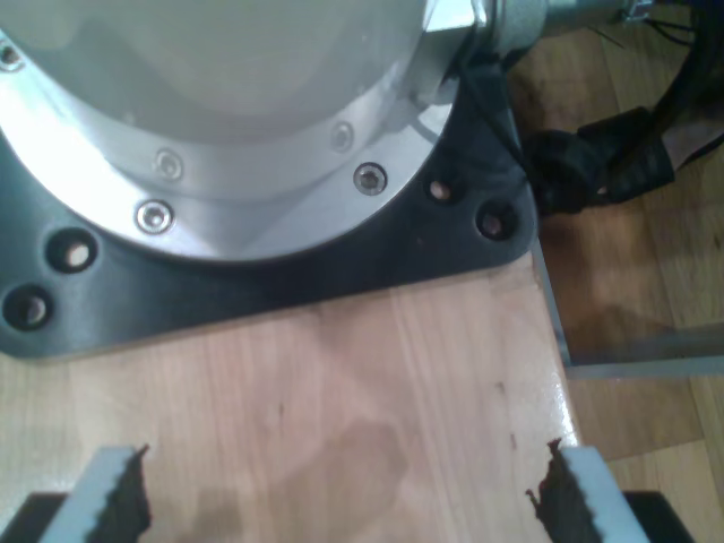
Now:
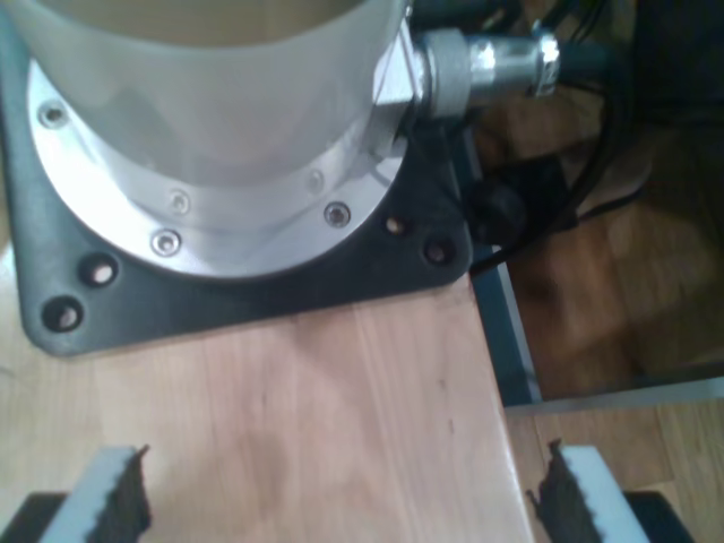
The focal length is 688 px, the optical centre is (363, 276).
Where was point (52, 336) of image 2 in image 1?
[17, 334]
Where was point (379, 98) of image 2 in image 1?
[430, 23]
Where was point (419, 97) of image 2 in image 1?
[481, 22]
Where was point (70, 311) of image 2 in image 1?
[38, 303]
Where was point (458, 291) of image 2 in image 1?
[519, 271]
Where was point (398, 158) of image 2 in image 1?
[447, 105]
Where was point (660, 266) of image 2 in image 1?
[695, 218]
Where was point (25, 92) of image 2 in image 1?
out of view
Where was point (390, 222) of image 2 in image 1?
[435, 186]
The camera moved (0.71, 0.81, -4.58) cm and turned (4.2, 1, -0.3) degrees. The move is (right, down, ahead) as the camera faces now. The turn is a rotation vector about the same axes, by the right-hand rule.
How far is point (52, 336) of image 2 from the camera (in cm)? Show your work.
In image 1: (17, 334)
Lens distortion: small
Without the rotation = (17, 334) rotated by (-4.2, -1, 0.3) degrees = (-2, 384)
Disparity in x = -2 - 52 = -54 px
Pixels from centre = -2 - 363 = -365 px
Depth = (focal length * move right - pixels from centre * move ahead) / disparity = (688 * 0.71 - (-365) * (-4.58)) / (-54) = (488.48 - 1671.7) / (-54) = -1183.22 / (-54) = 21.9 cm
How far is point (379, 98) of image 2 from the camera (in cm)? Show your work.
In image 1: (430, 23)
Lens distortion: small
Without the rotation = (430, 23) rotated by (-4.2, -1, 0.3) degrees = (418, 79)
Disparity in x = 418 - 379 = 39 px
Pixels from centre = 418 - 363 = 55 px
Depth = (focal length * move right - pixels from centre * move ahead) / disparity = (688 * 0.71 - 55 * (-4.58)) / 39 = (488.48 - (-251.9)) / 39 = 740.38 / 39 = 19.0 cm
